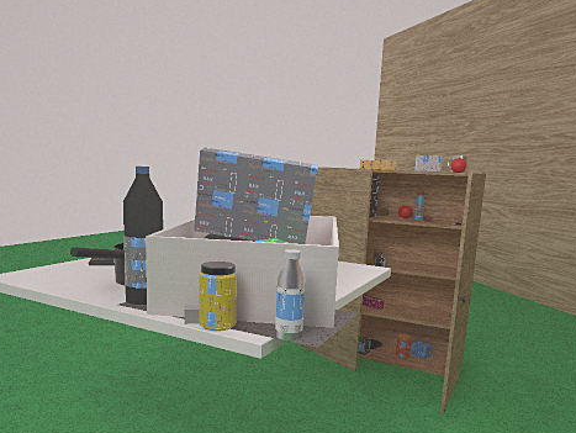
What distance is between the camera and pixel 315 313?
0.999 m

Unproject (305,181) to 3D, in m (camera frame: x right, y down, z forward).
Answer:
(0.038, -0.082, 1.208)

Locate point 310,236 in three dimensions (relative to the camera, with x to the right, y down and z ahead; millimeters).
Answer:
(67, 66, 1579)

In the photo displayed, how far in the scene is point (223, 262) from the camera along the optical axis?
3.245ft

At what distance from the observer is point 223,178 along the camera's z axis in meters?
1.222

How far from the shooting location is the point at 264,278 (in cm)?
100.0

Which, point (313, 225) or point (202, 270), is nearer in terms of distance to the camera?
point (202, 270)

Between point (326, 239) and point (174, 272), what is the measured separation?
667 mm

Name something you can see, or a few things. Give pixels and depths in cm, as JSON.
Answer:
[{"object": "jar", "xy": [217, 295], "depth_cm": 93.2}, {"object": "box", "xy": [253, 196], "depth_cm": 122.9}, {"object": "bottle", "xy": [136, 228], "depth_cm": 108.0}]

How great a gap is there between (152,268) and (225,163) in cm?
33.4

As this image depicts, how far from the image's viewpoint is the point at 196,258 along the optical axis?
1.008 meters

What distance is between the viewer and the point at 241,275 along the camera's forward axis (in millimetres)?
1003

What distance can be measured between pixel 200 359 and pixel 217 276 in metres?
1.629

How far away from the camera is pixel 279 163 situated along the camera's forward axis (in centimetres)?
120.1

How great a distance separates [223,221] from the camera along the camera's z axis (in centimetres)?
125.3

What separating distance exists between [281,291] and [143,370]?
1.611 m
